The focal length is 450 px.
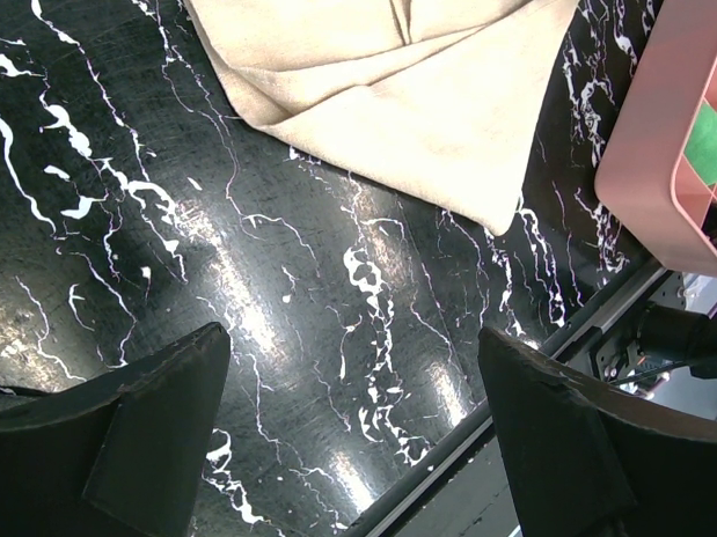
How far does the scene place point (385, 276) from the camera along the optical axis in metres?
0.35

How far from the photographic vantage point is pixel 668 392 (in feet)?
2.00

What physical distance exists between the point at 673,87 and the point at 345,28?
340 millimetres

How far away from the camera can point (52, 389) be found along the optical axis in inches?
9.71

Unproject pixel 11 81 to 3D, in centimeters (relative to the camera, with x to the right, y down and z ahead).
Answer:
(-17.1, -9.2, 22.3)

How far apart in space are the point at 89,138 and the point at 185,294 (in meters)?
0.10

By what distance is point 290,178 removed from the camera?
30.3cm

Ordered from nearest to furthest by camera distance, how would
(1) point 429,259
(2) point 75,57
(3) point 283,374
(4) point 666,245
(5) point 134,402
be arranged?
(5) point 134,402
(2) point 75,57
(3) point 283,374
(1) point 429,259
(4) point 666,245

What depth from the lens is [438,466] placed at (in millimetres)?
411

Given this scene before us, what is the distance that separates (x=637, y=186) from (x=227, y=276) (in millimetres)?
388

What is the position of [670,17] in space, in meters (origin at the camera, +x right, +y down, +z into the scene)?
(0.332, -0.267, 0.478)

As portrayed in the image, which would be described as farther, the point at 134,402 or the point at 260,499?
the point at 260,499

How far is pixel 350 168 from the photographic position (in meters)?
0.31

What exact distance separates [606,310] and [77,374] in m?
0.52

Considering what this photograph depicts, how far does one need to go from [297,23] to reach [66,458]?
0.947 ft

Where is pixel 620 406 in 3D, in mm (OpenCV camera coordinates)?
(47, 25, 80)

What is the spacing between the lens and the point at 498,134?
0.37 metres

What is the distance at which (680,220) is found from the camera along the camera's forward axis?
0.43 metres

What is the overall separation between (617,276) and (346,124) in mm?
397

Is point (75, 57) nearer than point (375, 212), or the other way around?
point (75, 57)

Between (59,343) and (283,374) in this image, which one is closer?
(59,343)

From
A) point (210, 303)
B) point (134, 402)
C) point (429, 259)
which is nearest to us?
point (134, 402)

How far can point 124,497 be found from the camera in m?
0.08
